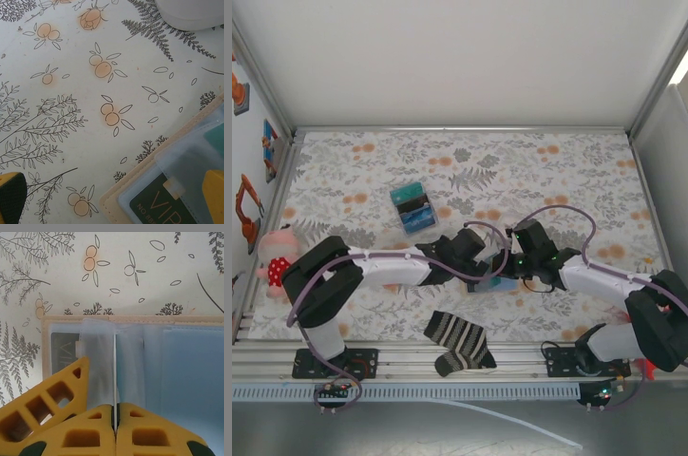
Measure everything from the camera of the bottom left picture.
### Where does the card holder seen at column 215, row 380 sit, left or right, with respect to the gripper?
right

